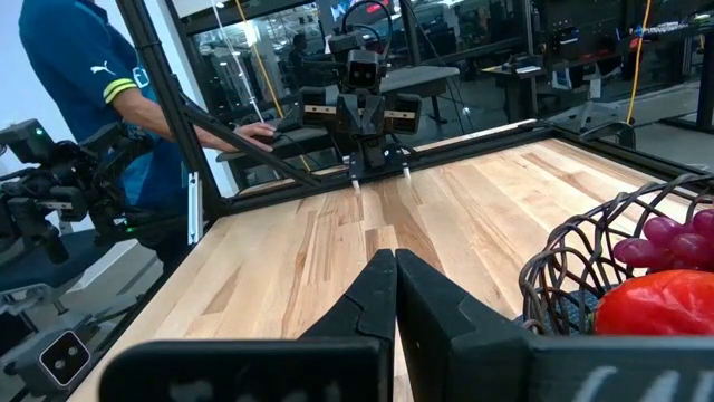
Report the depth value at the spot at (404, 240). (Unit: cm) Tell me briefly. The camera sees the spot at (404, 240) at a depth of 49.6cm.
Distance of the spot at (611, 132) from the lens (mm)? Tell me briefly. Looking through the camera, the spot at (611, 132) is about 615mm away.
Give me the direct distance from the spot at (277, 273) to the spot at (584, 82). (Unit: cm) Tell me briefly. The distance from the spot at (277, 273) to the spot at (584, 82) is 377.7cm.
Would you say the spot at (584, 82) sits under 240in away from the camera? Yep
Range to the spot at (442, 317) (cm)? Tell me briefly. Measured from the camera, the spot at (442, 317) is 6.4cm away.
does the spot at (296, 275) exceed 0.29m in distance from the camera Yep
